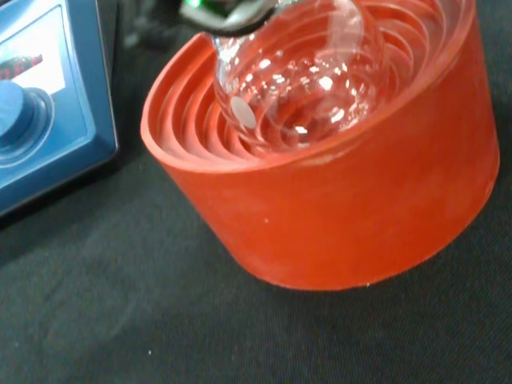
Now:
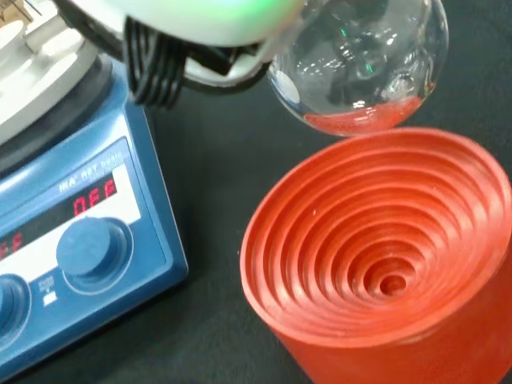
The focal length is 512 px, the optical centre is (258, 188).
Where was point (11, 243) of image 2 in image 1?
out of view
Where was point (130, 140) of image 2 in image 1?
[65, 9]
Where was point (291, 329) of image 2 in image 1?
[183, 161]
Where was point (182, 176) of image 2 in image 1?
[134, 66]
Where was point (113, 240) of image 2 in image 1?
[29, 107]
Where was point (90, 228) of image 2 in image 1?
[3, 92]
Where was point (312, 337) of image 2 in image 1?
[204, 166]
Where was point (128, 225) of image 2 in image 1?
[50, 95]
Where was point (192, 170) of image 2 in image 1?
[145, 61]
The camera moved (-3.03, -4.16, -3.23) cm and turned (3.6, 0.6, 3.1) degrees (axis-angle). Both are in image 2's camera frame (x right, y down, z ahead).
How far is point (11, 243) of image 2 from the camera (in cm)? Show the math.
Match in image 1: out of view, so can't triangulate
Estimated depth ≈ 29.1 cm
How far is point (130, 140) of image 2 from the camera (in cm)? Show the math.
Match in image 1: (65, 9)
Lens distortion: small
Without the rotation = (65, 9) rotated by (-3.6, -0.6, -3.1) degrees = (54, 54)
Parallax in y = 54 - 140 = -86 px
Pixels from centre = 54 - 188 = -134 px
Depth = (focal length × move down - pixels from centre × move ahead) / parallax = (512 × (-4.16) - (-134) × (-3.23)) / (-86) = (-2129.92 - 432.82) / (-86) = -2562.74 / (-86) = 29.8 cm
